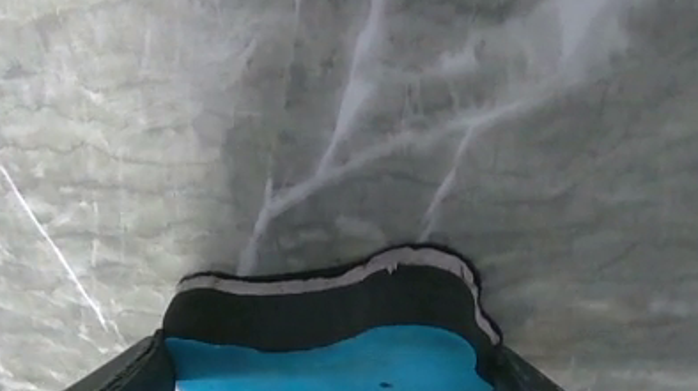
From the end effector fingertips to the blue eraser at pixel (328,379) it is 0.013m.
